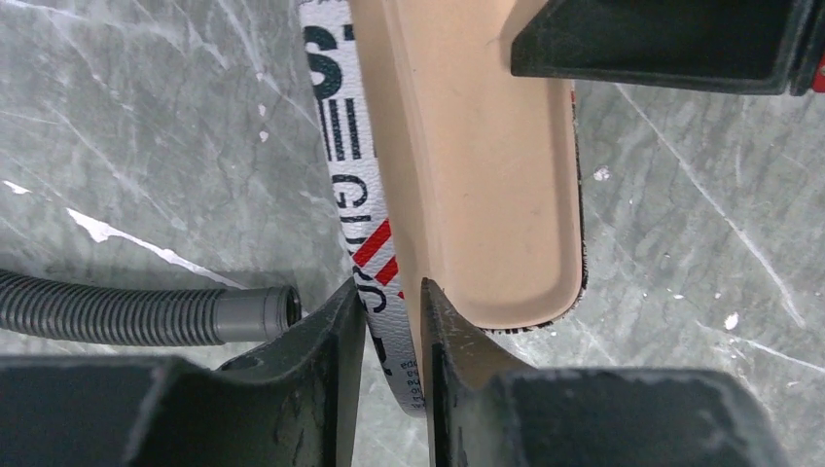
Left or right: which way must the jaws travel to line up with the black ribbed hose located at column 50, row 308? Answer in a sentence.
Relative to my fingers, the black ribbed hose located at column 50, row 308 is on my left.
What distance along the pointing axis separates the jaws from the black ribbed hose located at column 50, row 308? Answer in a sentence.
Along where the gripper points, the separation between its tips and the black ribbed hose located at column 50, row 308 is 6 millimeters.
